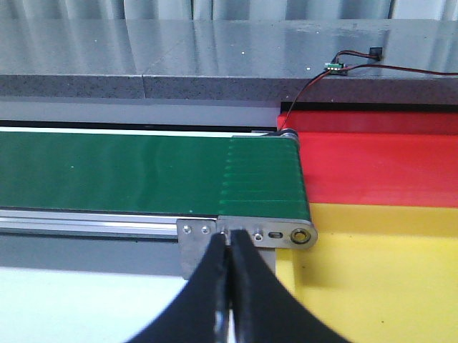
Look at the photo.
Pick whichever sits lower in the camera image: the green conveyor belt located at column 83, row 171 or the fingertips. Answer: the fingertips
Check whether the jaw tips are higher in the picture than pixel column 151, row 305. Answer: yes
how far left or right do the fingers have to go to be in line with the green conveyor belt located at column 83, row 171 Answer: 14.9 cm left
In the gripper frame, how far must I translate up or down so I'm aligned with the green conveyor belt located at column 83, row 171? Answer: 6.2 cm down
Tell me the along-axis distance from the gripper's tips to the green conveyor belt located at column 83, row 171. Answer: 23.2 cm
